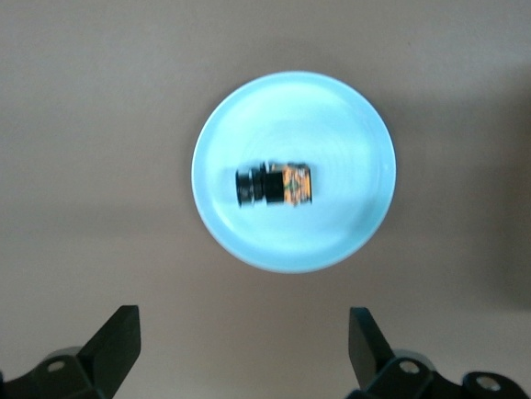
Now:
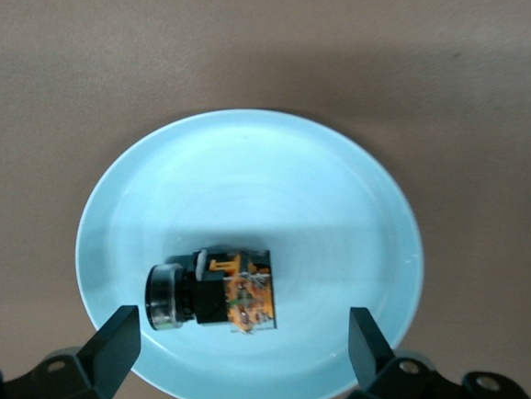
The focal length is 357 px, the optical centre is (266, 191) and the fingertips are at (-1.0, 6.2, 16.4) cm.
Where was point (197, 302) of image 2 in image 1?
[266, 187]
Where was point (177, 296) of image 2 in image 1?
[254, 184]
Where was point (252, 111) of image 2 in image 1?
[292, 73]
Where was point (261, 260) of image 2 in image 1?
[301, 165]
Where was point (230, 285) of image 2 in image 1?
[285, 175]
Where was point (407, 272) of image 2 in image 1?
[387, 177]
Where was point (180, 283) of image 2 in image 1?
[255, 176]
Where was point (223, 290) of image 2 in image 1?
[282, 178]
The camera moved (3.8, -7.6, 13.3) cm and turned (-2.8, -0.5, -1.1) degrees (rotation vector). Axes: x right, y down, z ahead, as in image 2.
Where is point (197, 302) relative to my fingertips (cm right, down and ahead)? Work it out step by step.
Same point in image 1: (266, 187)
Lens distortion: small
Without the rotation = (266, 187) rotated by (2.8, 0.5, 1.1) degrees = (269, 170)
Parallax in y = 170 - 302 = -132 px
Pixels from centre = 170 - 191 = -21 px
Depth = (focal length × move down - pixels from centre × move ahead) / parallax = (357 × (-7.6) - (-21) × 13.3) / (-132) = (-2713.2 - (-279.3)) / (-132) = -2433.9 / (-132) = 18.4 cm
Right of the camera = (x - centre x) × depth / focal length = (197 - 266) × 18.4 / 357 = -3.6 cm
Down from the camera = (y - centre y) × depth / focal length = (302 - 191) × 18.4 / 357 = 5.7 cm
From the fingertips = (right, down, depth) - fingertips = (-3.6, 5.7, 18.4) - (-1.0, 6.2, 16.4) = (-2.6, -0.5, 2.0) cm
If I closed now, would that point be between the fingertips? no
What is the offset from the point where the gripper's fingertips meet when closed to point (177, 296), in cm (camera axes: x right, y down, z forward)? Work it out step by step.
Same point in image 1: (254, 184)
Lens distortion: small
Without the rotation = (254, 184) rotated by (2.8, 0.5, 1.1) degrees = (257, 166)
Parallax in y = 166 - 296 = -130 px
Pixels from centre = 166 - 191 = -25 px
Depth = (focal length × move down - pixels from centre × move ahead) / parallax = (357 × (-7.6) - (-25) × 13.3) / (-130) = (-2713.2 - (-332.5)) / (-130) = -2380.7 / (-130) = 18.3 cm
Right of the camera = (x - centre x) × depth / focal length = (177 - 266) × 18.3 / 357 = -4.6 cm
Down from the camera = (y - centre y) × depth / focal length = (296 - 191) × 18.3 / 357 = 5.4 cm
From the fingertips = (right, down, depth) - fingertips = (-4.6, 5.4, 18.3) - (-1.0, 6.2, 16.4) = (-3.6, -0.8, 1.9) cm
If I closed now, would that point be between the fingertips? no
